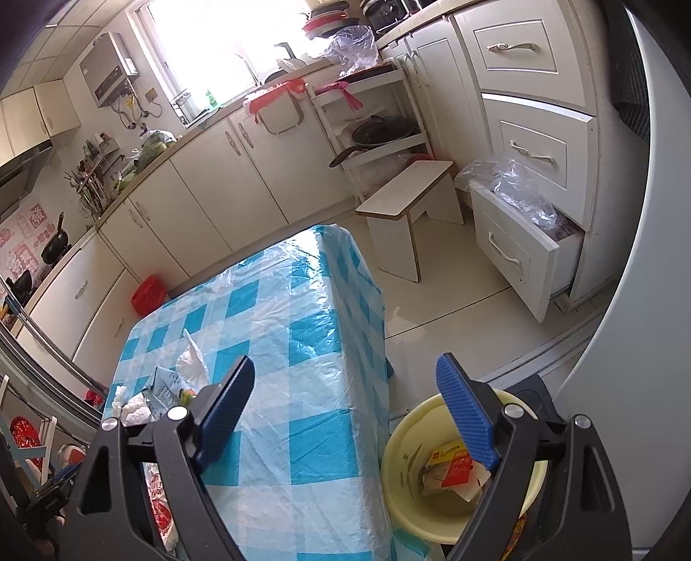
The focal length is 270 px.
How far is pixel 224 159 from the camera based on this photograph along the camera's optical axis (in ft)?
3.47

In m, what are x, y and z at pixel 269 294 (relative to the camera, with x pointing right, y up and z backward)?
(-0.100, -0.007, -0.340)

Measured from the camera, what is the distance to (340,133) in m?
0.96

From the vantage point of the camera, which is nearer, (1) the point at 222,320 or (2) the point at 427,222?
(1) the point at 222,320

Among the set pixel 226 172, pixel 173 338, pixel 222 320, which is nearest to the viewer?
pixel 222 320

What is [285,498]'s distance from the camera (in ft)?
0.49

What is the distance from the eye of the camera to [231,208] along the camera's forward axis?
123.1 cm

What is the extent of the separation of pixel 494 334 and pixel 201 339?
654 millimetres

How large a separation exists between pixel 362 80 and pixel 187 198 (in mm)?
1008

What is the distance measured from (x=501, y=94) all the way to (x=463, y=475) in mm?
755

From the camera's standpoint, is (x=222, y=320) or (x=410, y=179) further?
(x=410, y=179)

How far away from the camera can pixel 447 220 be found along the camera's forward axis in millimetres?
990

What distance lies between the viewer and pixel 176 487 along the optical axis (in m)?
0.04

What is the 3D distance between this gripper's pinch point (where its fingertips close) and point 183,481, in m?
0.10

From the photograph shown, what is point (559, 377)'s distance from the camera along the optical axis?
0.45 meters

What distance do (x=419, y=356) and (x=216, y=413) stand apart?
2.105 ft

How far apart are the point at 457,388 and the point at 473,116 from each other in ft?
2.36

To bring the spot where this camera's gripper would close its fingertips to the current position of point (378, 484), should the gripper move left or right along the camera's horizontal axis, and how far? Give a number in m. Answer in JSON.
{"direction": "right", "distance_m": 0.025}

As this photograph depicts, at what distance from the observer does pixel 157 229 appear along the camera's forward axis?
1.21 meters

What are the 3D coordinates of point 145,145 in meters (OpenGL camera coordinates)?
(-1.046, 0.752, -0.934)

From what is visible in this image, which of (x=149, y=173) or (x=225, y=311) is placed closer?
(x=225, y=311)

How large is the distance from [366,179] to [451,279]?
1.745 feet

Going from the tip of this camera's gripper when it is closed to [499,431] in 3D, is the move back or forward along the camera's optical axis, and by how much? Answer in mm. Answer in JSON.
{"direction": "back", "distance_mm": 63}

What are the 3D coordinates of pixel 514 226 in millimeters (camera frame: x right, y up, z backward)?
(352, 132, -465)

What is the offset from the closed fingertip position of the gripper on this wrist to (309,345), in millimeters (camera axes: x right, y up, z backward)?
(-36, -17, -121)

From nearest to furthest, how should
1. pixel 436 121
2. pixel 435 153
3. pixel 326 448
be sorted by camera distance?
pixel 326 448 → pixel 436 121 → pixel 435 153

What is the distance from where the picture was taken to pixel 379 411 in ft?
1.28
